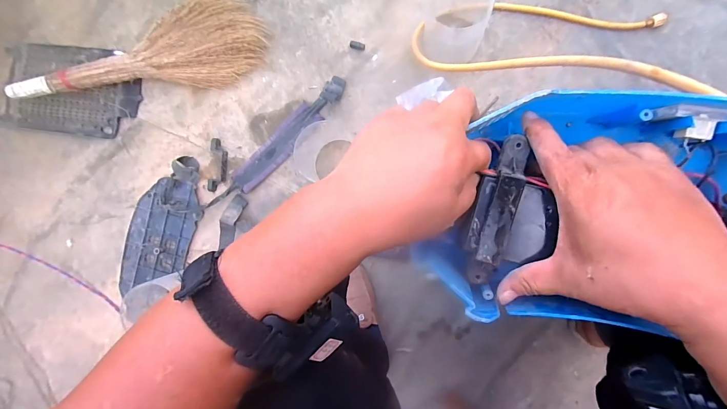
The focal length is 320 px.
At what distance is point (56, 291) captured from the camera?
0.816m

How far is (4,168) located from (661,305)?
4.164 ft

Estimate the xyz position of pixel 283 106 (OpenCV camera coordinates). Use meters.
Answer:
(-0.186, -0.229, 0.748)

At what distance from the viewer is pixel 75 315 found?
83.7 centimetres

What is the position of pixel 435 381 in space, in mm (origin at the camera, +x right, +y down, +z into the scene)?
(147, 364, 661)

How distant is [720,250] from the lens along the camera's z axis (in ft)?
0.606

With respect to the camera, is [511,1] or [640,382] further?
[511,1]

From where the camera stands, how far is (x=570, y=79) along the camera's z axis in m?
0.663

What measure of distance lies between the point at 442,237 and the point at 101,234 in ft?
2.930

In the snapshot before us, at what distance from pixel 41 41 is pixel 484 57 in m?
1.073

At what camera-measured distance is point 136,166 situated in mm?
790

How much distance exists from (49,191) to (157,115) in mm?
350

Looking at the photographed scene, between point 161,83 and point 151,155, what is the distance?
0.175m

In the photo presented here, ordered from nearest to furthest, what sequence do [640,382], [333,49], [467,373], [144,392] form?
[144,392] → [640,382] → [467,373] → [333,49]

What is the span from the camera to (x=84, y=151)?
796mm

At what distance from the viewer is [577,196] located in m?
0.217

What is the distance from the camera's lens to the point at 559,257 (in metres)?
0.237

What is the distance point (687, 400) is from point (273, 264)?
28.2 centimetres

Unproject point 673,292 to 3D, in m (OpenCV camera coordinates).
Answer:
(0.178, 0.051, 0.184)

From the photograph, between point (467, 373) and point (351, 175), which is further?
point (467, 373)

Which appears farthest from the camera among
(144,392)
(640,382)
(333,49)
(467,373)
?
(333,49)

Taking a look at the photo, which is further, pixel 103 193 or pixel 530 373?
pixel 103 193

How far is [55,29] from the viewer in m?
0.800
